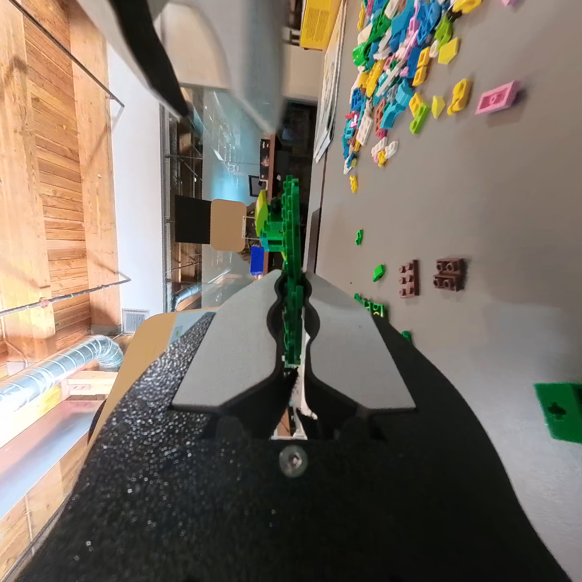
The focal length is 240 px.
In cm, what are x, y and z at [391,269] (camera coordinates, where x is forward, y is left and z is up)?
(19.4, -8.0, 1.7)

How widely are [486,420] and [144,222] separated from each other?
4330 millimetres

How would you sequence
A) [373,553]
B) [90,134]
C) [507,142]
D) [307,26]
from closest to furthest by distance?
1. [373,553]
2. [507,142]
3. [307,26]
4. [90,134]

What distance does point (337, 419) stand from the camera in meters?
0.070

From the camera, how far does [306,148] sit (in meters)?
3.859

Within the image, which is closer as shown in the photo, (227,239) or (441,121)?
(441,121)

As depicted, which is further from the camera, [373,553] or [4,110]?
[4,110]

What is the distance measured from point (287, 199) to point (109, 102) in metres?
4.668

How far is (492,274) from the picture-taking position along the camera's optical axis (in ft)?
0.352

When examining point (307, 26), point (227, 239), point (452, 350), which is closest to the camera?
point (452, 350)

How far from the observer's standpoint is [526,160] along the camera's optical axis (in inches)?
3.76

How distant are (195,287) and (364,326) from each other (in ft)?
15.089

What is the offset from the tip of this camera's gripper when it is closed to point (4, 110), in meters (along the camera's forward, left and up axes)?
(2.006, 2.527, 1.578)

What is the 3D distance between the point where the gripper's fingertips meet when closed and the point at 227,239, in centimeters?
165.1

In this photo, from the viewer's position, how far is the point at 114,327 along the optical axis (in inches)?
149.62

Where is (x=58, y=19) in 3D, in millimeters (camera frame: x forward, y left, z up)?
(2872, 2740, 3196)

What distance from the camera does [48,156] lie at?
2.859 metres

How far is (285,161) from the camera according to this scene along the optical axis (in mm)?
1643

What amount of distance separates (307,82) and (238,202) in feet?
10.129

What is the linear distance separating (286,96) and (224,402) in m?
4.371

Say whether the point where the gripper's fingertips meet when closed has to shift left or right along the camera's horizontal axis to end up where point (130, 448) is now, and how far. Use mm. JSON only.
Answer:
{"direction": "left", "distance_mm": 36}

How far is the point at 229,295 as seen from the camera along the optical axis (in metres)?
4.036

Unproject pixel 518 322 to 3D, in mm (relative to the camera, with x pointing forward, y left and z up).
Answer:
(95, -89, -12)

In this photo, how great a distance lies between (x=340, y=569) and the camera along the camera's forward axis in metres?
0.037

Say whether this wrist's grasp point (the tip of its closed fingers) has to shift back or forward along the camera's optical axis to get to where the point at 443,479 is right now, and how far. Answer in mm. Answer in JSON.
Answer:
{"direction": "back", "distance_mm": 97}

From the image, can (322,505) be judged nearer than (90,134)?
Yes
